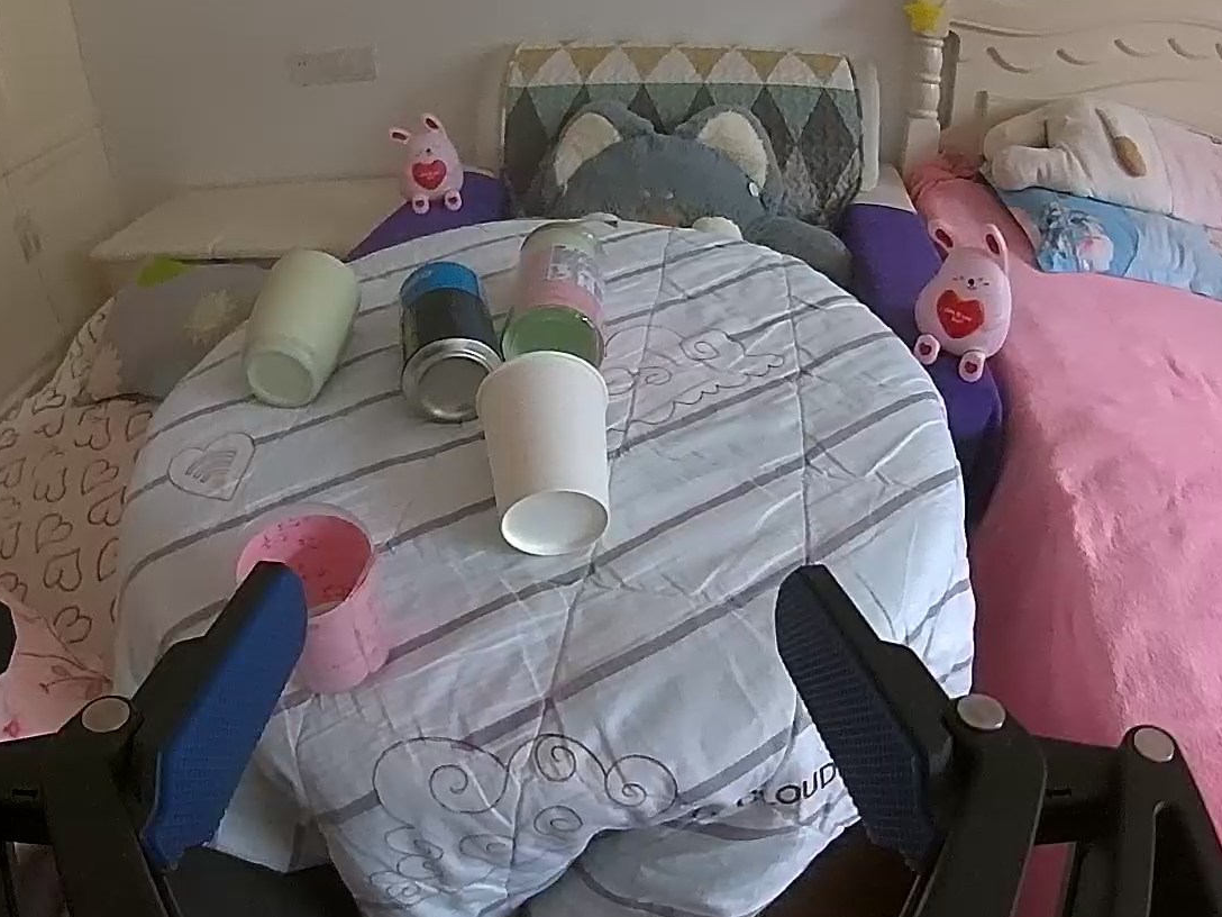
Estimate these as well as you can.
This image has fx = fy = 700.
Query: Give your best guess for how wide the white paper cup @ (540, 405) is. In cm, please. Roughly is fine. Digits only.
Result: 6
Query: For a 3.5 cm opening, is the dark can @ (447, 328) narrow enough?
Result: nope
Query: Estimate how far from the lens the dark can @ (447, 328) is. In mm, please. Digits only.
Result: 420
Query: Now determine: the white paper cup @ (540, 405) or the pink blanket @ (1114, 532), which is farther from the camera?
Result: pink blanket
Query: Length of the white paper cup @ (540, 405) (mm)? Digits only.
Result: 104
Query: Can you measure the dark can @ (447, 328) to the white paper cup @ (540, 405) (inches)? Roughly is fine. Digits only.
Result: 4
